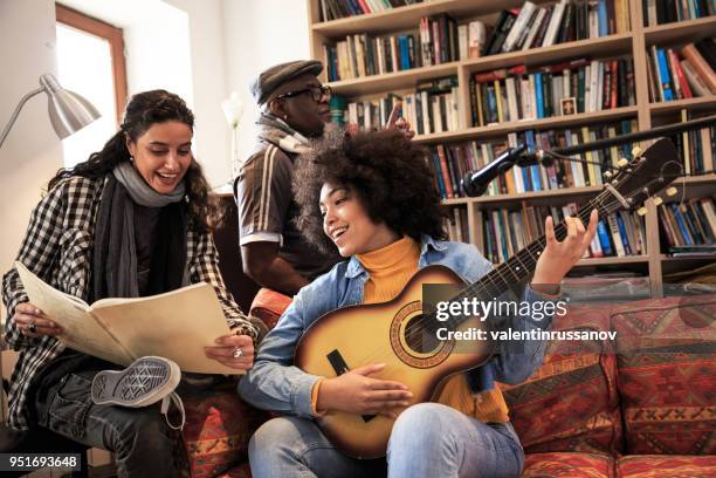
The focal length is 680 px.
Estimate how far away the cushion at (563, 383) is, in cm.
160.9
